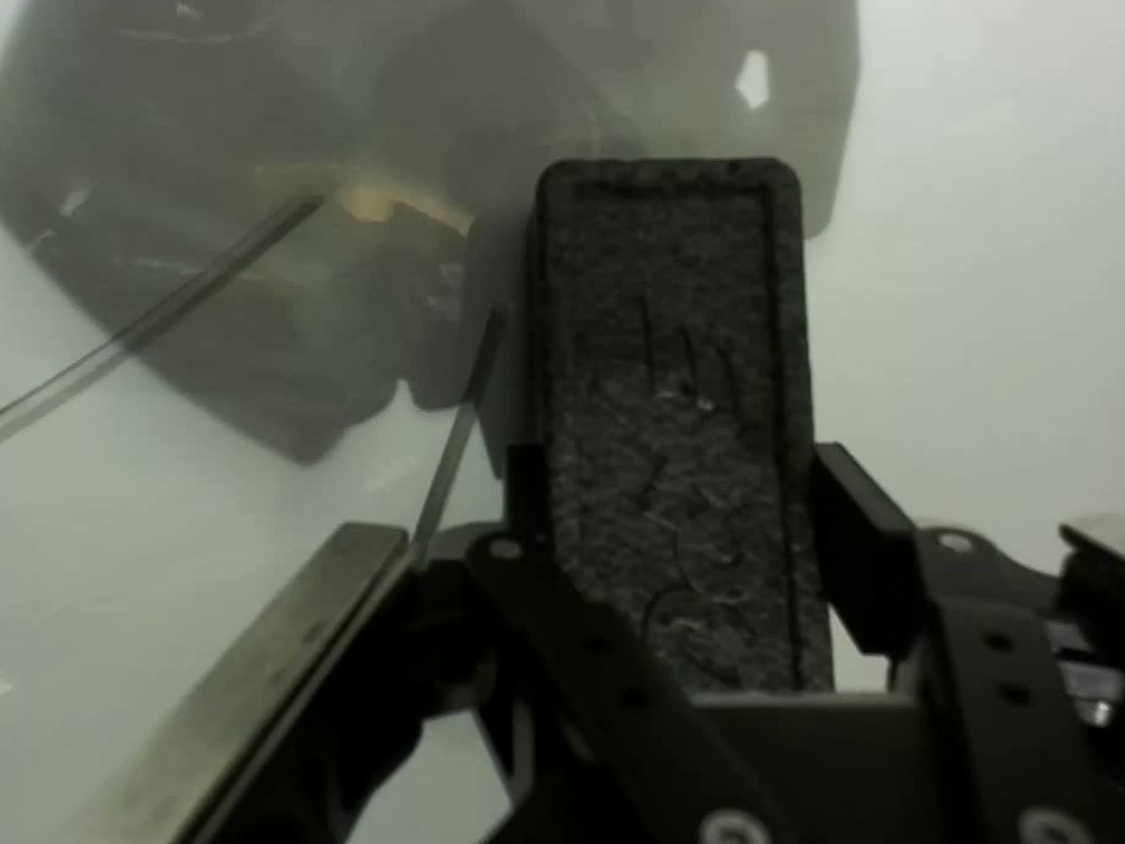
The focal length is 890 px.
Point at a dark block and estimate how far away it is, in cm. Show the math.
Pixel: (672, 370)
Edge pixels: (539, 439), (809, 419)
Size in pixels = sqrt((809 - 539)^2 + (439 - 419)^2) = 271 px
Physical size ≈ 4.8 cm
Depth = focal length * physical size / size in pixels = 890 * 4.8 / 271 = 15.8 cm
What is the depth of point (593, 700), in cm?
8.7
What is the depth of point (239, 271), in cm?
18.2
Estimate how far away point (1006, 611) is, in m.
0.103
